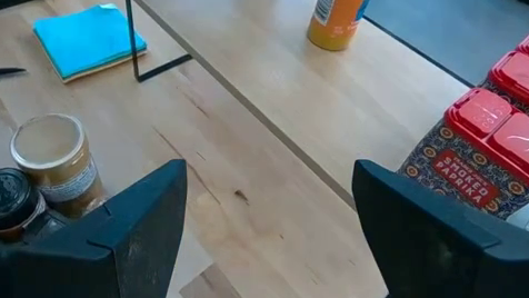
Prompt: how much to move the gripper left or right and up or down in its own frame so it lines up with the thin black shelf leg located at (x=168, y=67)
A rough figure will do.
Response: You'd move 11 centimetres left and 7 centimetres down.

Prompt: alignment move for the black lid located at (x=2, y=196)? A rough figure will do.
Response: Go 19 centimetres left and 10 centimetres down.

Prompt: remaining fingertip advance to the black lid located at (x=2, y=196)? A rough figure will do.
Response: 14 centimetres from the fingertips.

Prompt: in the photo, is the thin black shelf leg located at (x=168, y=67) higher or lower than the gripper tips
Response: The thin black shelf leg located at (x=168, y=67) is higher in the photo.

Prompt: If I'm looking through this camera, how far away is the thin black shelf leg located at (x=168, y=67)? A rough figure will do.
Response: About 54 centimetres.

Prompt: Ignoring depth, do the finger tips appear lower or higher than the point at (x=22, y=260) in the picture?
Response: The finger tips are higher in the picture.

